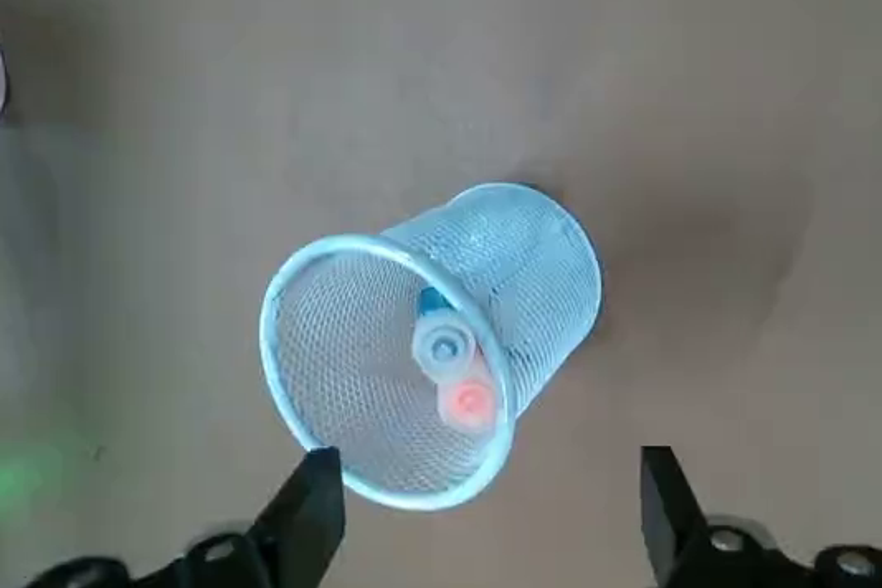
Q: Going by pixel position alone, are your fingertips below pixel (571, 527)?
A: no
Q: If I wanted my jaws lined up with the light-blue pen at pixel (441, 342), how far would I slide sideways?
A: left by 0.7 in
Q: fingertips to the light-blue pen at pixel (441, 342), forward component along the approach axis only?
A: 1.3 in
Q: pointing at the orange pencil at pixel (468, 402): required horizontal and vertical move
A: left by 0.4 in; up by 0.1 in
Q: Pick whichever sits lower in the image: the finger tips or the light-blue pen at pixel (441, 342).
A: the finger tips
